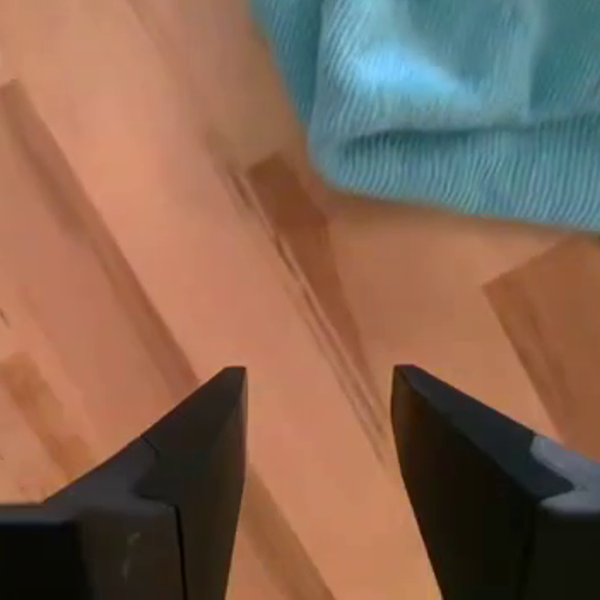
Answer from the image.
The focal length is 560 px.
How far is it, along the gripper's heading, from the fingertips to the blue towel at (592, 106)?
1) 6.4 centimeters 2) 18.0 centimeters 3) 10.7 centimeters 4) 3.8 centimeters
1
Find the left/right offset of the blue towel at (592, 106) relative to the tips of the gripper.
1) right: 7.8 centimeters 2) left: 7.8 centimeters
1
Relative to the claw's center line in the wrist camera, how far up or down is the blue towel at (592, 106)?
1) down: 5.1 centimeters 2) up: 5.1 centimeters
2
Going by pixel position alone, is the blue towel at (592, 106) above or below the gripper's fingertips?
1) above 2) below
1
